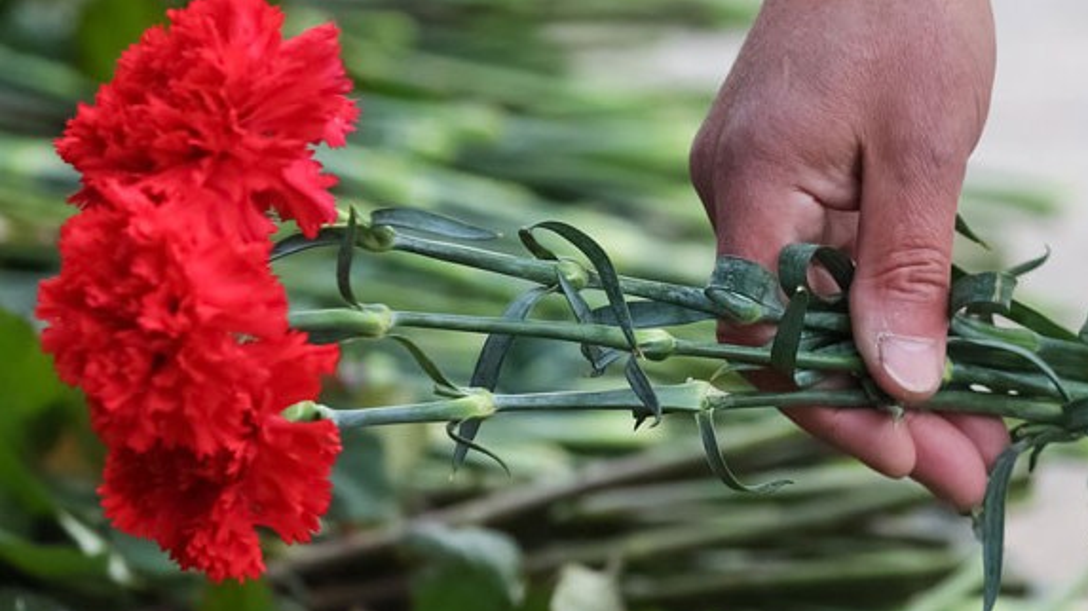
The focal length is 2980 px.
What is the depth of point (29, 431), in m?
1.08
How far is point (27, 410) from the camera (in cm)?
106.8
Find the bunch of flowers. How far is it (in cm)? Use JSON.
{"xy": [202, 279], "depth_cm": 69.6}
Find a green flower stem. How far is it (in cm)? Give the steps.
Location: (676, 403)
Endpoints: (312, 414), (1052, 403)
Apparent size = √((1052 − 312)² + (414 − 403)²) = 740 px
True size ≈ 19.9 cm
Distance from the camera = focal length × true size ÷ apparent size = 2980 × 19.9 ÷ 740 = 80.1 cm
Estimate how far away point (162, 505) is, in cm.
72.8
